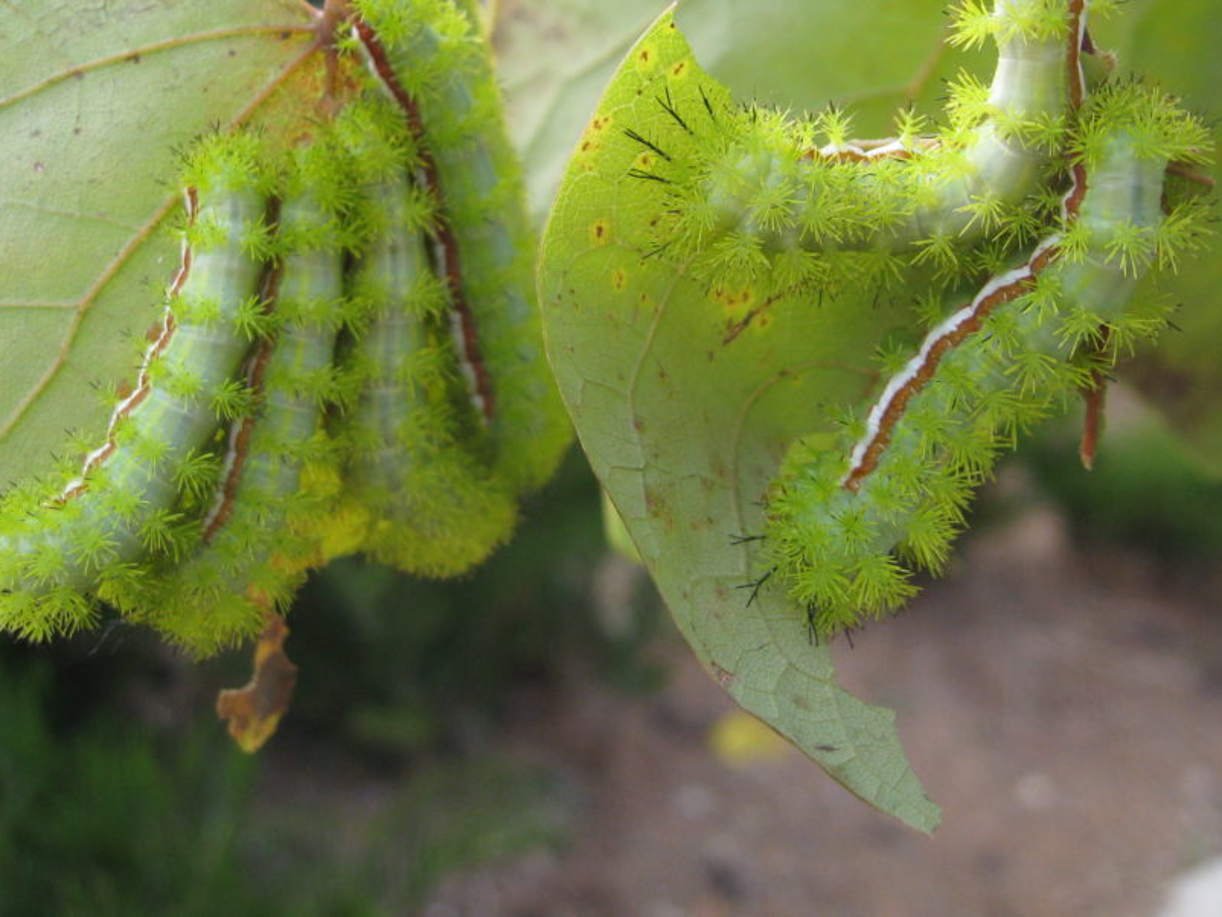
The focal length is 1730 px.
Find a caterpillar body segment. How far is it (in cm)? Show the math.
Position in the image: (986, 375)
Endpoints: (800, 599), (1192, 121)
Size in the image = sqrt((1192 - 800)^2 + (599 - 121)^2) = 618 px
Real size: about 4.9 cm
Depth = focal length * real size / size in the image = 1730 * 4.9 / 618 = 13.7 cm
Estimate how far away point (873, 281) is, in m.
0.141
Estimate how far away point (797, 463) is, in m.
0.141
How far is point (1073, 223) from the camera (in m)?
0.135
